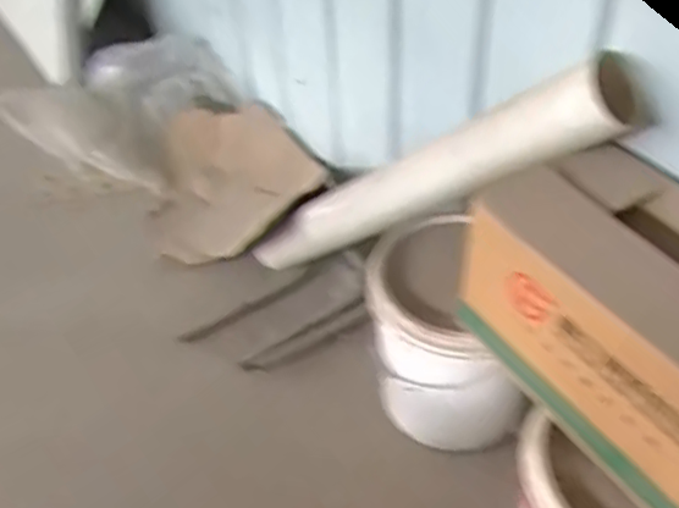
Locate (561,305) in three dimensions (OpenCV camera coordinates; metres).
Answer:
(0.279, 0.065, 0.912)

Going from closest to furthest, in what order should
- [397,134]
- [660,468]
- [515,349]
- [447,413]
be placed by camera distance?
[660,468], [515,349], [447,413], [397,134]

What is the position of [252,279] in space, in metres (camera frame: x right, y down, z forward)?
(-0.216, 0.062, 1.792)

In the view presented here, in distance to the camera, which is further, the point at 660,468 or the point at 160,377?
the point at 160,377

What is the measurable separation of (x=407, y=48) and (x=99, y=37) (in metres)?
1.68

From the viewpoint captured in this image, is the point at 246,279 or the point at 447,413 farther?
the point at 246,279

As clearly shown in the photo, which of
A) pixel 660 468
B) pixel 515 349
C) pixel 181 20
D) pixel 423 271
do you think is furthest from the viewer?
pixel 181 20

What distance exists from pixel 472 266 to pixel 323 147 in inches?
58.19

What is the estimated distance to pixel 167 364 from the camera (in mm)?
1706

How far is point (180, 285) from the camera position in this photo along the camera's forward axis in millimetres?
1864

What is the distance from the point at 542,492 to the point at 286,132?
4.844ft

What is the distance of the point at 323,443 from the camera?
1.77m

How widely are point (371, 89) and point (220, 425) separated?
3.088ft

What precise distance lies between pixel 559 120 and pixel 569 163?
6.5 centimetres

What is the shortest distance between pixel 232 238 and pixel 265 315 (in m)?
0.69

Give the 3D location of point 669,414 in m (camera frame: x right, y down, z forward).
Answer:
(0.366, 0.178, 0.801)

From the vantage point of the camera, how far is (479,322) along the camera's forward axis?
1081 millimetres

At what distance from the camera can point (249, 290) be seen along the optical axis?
1.79 m

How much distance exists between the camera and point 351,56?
1.84 metres

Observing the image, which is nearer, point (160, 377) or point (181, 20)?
point (160, 377)

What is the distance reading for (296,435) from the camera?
5.807 feet

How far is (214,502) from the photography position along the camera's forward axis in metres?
1.81

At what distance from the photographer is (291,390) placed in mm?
1738
